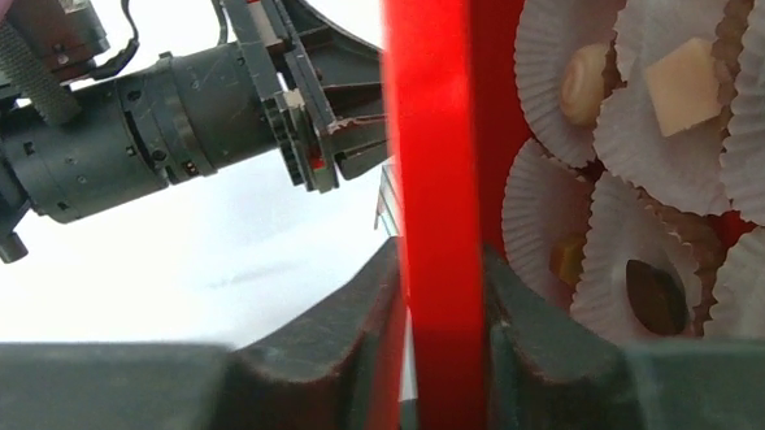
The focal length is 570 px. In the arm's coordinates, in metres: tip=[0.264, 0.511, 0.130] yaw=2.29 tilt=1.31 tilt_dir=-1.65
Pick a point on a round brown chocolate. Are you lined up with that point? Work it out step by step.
Round brown chocolate: pixel (656, 298)
Going straight down, the gripper lands at: (749, 222)
Error right in the image ≈ -0.039 m
Error up in the image ≈ -0.038 m
Image right, in the arm's axes = (cos(yaw), sin(yaw)) = (cos(2.29), sin(2.29)) = (-0.659, 0.752)
Image up, in the arm's axes = (-sin(yaw), cos(yaw)) = (-0.752, -0.659)
Move = error right × image right + error up × image up = -0.039 × (-0.659, 0.752) + (-0.038) × (-0.752, -0.659) = (0.054, -0.004) m
New position = tip + move = (0.264, 0.511) + (0.054, -0.004) = (0.318, 0.507) m
Length of the move = √(0.054² + (-0.004)²) = 0.054 m
Lined up (within 0.02 m)? 0.054 ≥ 0.02, so no
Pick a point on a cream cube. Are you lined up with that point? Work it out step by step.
Cream cube: pixel (683, 85)
Going straight down, the gripper lands at: (749, 222)
Error right in the image ≈ -0.027 m
Error up in the image ≈ 0.047 m
Image right, in the arm's axes = (cos(yaw), sin(yaw)) = (cos(2.29), sin(2.29)) = (-0.659, 0.752)
Image up, in the arm's axes = (-sin(yaw), cos(yaw)) = (-0.752, -0.659)
Move = error right × image right + error up × image up = -0.027 × (-0.659, 0.752) + 0.047 × (-0.752, -0.659) = (-0.018, -0.051) m
New position = tip + move = (0.264, 0.511) + (-0.018, -0.051) = (0.246, 0.460) m
Length of the move = √((-0.018)² + (-0.051)²) = 0.054 m
Lined up (within 0.02 m)? 0.054 ≥ 0.02, so no
